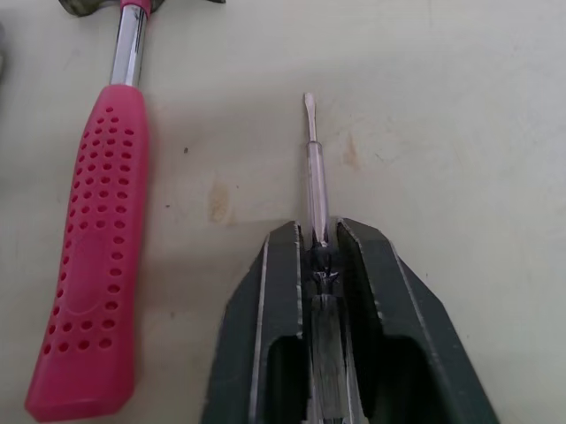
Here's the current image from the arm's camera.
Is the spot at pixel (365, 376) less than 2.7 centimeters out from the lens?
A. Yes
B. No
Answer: B
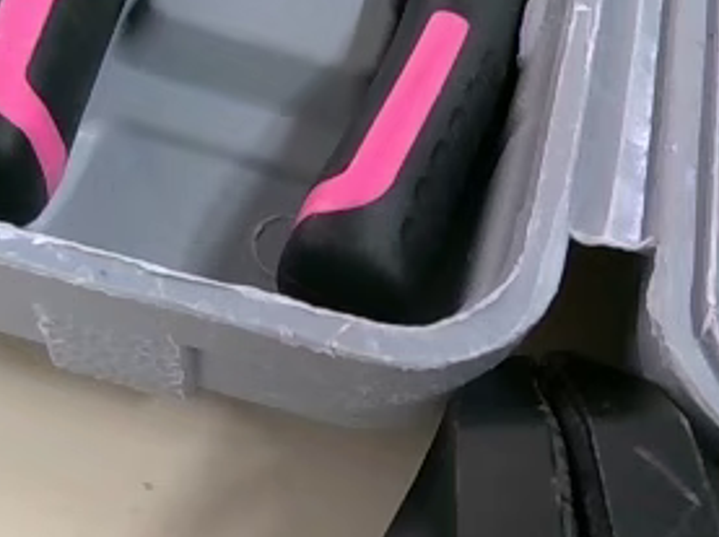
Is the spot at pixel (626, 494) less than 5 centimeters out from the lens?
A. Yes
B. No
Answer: B
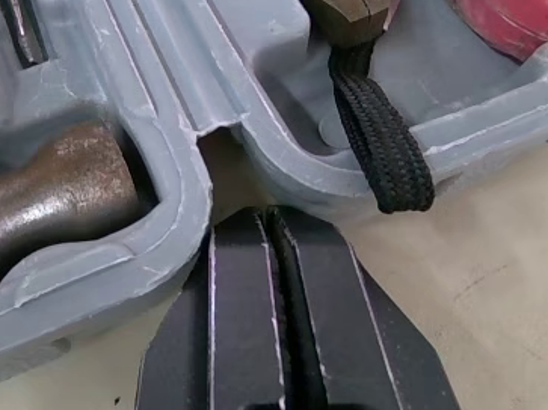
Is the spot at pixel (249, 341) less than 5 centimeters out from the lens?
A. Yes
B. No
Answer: B
